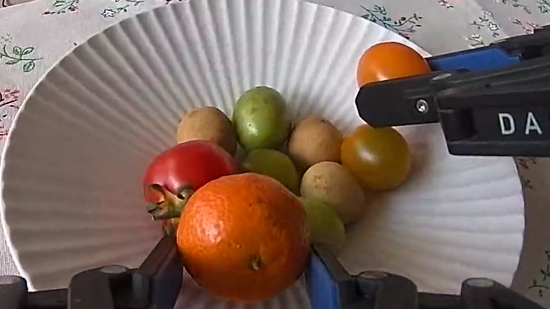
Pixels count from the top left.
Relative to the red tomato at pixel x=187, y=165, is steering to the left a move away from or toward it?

toward

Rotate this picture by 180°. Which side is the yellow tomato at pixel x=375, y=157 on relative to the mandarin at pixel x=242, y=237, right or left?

left

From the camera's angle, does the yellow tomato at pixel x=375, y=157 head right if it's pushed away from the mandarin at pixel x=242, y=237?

yes

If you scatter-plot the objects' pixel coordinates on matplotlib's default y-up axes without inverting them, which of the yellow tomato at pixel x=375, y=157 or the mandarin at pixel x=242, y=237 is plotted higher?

the mandarin

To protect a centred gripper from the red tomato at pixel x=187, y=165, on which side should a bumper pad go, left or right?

left

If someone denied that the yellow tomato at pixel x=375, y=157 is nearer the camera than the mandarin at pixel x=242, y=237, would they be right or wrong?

right

